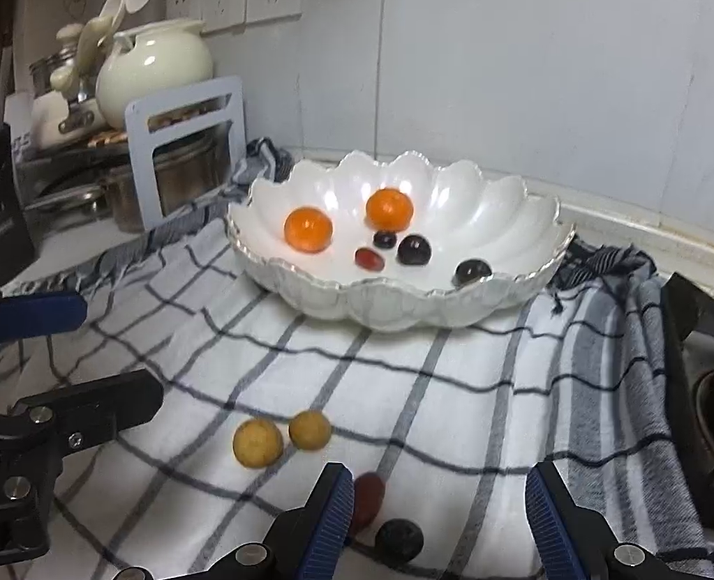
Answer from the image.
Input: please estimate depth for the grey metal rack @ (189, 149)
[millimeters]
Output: 481 millimetres
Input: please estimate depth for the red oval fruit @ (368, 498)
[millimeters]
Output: 181 millimetres
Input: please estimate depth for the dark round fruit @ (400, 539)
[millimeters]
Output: 163 millimetres
